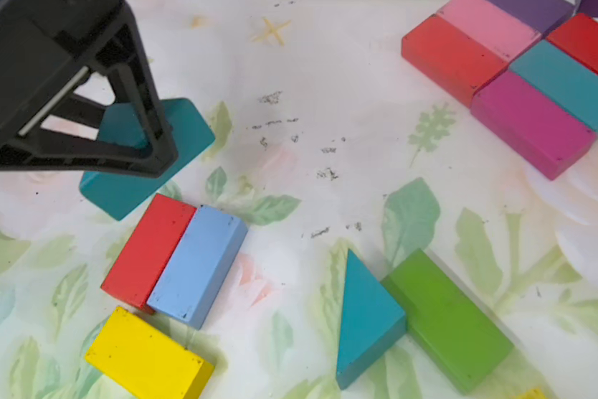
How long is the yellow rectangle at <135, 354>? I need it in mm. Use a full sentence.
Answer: In real life, the yellow rectangle at <135, 354> is about 61 millimetres long.
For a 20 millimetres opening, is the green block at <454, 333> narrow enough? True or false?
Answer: false
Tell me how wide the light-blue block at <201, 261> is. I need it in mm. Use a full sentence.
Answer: The true width of the light-blue block at <201, 261> is 31 millimetres.
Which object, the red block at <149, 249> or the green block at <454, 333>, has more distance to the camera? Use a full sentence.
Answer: Comparing how far the red block at <149, 249> and the green block at <454, 333> are from the camera, the farther is the red block.
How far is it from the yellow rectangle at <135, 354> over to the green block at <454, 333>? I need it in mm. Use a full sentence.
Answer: Going straight from the yellow rectangle at <135, 354> to the green block at <454, 333> covers 155 millimetres.
